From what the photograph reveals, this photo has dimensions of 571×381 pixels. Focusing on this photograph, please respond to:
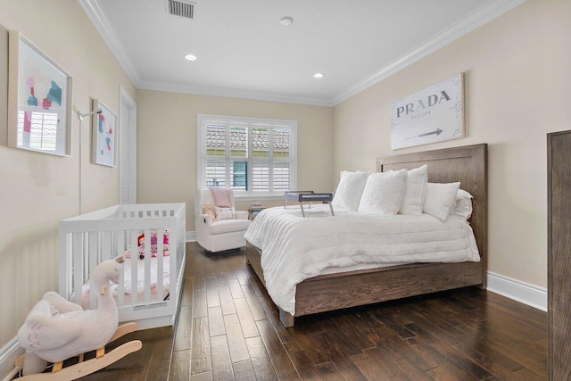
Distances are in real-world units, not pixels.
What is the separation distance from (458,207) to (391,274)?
3.50 ft

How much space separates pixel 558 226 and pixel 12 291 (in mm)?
2612

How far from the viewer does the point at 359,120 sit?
4.43 m

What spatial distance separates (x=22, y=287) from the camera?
149 centimetres

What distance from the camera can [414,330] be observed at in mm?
1741

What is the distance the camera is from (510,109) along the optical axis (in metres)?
2.27

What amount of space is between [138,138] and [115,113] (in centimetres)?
107

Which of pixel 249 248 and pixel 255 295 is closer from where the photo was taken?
pixel 255 295

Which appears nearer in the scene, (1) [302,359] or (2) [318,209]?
(1) [302,359]

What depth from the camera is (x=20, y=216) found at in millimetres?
1449

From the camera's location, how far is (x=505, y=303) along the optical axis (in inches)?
84.2

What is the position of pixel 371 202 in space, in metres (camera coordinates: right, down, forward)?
(0.85, 0.12, 2.60)

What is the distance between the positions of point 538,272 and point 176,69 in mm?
4613

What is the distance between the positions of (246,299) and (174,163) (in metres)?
3.00

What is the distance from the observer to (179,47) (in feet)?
10.3

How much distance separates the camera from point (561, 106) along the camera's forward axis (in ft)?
6.37

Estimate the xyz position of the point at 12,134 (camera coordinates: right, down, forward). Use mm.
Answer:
(-1410, -290, 1353)

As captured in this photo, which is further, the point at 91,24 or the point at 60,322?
the point at 91,24

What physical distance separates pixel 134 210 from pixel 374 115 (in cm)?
352

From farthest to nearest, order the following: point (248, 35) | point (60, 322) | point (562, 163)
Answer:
point (248, 35) > point (60, 322) > point (562, 163)

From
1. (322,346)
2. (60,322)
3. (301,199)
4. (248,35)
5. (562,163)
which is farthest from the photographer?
(248,35)

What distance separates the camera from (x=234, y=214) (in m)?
3.99

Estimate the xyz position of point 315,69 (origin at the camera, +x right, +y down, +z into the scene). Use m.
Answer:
(0.43, -1.73, 3.75)
